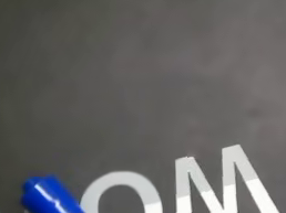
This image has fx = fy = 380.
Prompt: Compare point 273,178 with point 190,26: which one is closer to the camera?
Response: Should be point 273,178.

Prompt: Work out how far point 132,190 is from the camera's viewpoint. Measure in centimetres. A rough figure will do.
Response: Depth: 18 cm.

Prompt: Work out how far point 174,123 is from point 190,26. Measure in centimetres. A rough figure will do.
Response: Estimated: 5 cm.

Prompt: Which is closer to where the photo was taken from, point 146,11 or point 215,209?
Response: The closer one is point 215,209.

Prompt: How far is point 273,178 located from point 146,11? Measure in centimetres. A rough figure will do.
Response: 11 cm or so.

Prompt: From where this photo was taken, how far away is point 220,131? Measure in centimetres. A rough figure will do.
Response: Point 220,131 sits about 18 cm away.

